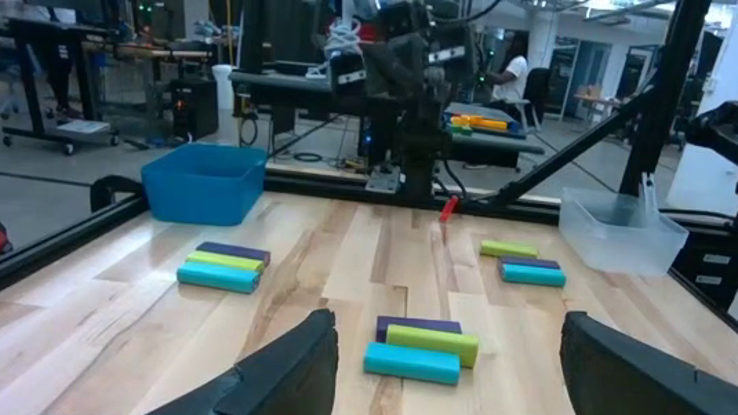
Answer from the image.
Operator: is the cyan-blue rectangular block @ 393,360 more right than the gripper fingers
(yes/no)
Robot: no
Operator: you're the gripper. is the yellow-green block @ 454,343 less than 60 centimetres from your fingertips? (yes/no)
Robot: yes
Operator: Along the gripper frame's vertical axis, how far is the cyan-blue rectangular block @ 393,360 from where the gripper points in cm?
Robot: Seen from the wrist camera, the cyan-blue rectangular block @ 393,360 sits off the gripper axis vertically, at 14.2 centimetres down.
